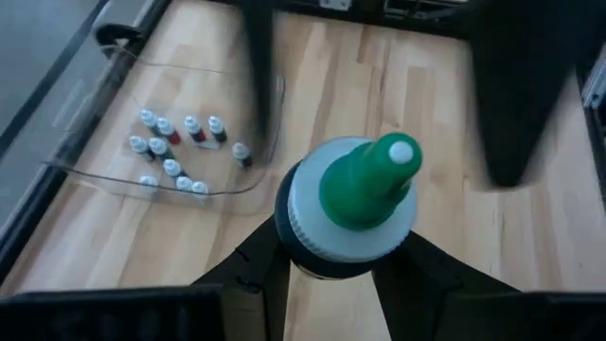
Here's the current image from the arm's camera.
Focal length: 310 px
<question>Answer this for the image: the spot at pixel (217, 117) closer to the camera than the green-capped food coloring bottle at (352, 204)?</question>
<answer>no</answer>
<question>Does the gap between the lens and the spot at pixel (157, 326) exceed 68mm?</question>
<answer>no</answer>
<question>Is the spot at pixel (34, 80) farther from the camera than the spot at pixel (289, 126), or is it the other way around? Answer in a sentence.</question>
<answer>I think the spot at pixel (34, 80).</answer>
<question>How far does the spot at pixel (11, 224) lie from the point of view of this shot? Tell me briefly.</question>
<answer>Roughly 374mm from the viewpoint.</answer>
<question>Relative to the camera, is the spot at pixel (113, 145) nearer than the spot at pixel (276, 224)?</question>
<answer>no</answer>
